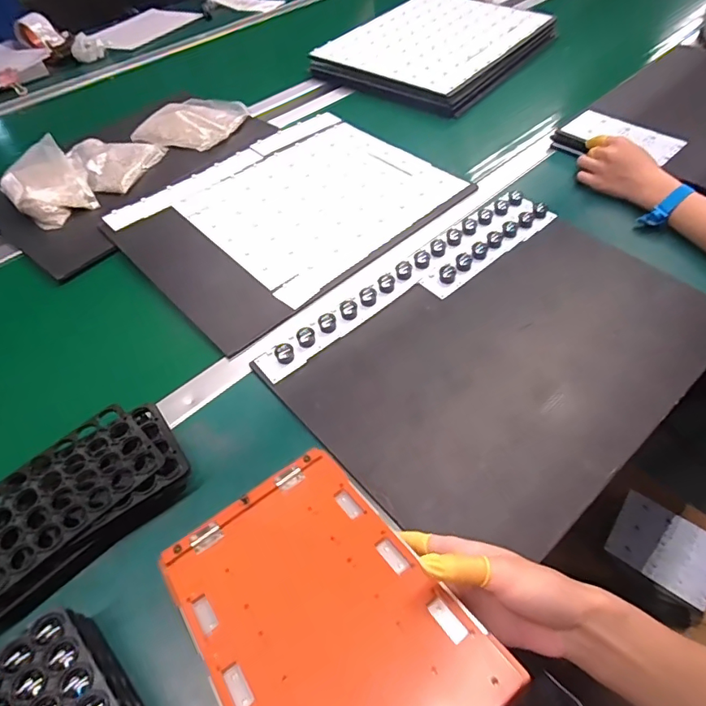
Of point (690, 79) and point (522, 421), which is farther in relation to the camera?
point (690, 79)

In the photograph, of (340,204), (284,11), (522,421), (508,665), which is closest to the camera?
(508,665)

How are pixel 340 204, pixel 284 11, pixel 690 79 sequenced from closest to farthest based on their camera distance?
pixel 340 204
pixel 690 79
pixel 284 11

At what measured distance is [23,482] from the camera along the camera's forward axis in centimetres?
45.5

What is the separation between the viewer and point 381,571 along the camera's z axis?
368 millimetres

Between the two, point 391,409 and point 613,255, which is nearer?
point 391,409

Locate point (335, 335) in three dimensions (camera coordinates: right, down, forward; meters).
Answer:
(-0.022, -0.021, 0.593)

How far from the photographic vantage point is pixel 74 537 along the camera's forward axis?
16.78 inches

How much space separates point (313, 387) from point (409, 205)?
0.355 m

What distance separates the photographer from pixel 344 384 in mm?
551

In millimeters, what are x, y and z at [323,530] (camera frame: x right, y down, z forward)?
(-24, 147, 402)

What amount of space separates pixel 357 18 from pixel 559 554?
60.47 inches

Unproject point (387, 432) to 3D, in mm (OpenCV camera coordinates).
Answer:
(36, 83, 504)

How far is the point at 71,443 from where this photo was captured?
48.2 cm

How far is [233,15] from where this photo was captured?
137.4 cm

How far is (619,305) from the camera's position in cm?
58.8

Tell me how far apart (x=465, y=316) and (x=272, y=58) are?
121.3 centimetres

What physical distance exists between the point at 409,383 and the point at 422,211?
31.7 centimetres

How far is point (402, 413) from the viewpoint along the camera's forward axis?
51.7 cm

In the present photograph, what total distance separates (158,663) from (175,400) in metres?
0.259

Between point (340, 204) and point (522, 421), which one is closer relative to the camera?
point (522, 421)

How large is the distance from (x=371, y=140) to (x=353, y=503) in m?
0.685

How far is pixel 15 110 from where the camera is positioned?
1.102 meters
